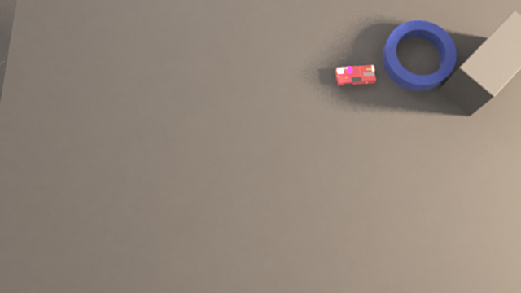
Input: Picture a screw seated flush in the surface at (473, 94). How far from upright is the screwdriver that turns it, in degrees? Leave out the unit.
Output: 90
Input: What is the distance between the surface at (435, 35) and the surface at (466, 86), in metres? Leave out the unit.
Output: 0.110
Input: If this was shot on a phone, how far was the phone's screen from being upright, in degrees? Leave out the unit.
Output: 75
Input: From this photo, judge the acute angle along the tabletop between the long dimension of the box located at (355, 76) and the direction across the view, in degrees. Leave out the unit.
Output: 4
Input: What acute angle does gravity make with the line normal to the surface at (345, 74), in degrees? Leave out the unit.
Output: 0
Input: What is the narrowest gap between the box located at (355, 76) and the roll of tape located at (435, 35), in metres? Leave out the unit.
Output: 0.019
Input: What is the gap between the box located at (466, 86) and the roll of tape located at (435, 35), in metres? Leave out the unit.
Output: 0.005
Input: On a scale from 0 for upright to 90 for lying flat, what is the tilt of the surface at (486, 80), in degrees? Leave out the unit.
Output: 90
